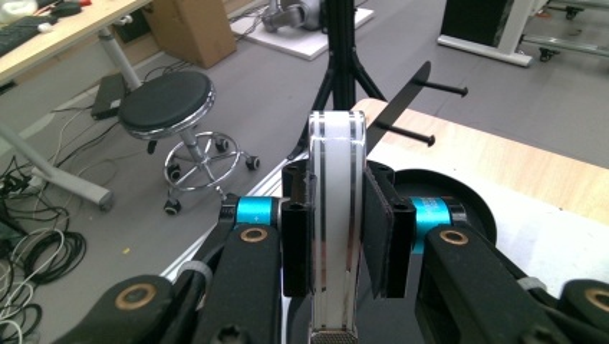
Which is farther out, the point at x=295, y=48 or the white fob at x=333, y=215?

It's the point at x=295, y=48.

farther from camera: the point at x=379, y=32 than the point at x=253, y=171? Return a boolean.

true

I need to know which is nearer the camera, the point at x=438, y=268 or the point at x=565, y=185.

That would be the point at x=438, y=268.

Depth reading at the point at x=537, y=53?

I'd estimate 1.69m.

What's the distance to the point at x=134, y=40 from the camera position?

The point at x=134, y=40 sits about 2.12m away.

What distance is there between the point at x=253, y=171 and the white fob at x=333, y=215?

Estimated: 1.31m.

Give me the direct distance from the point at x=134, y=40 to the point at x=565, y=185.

Just about 2.46m.

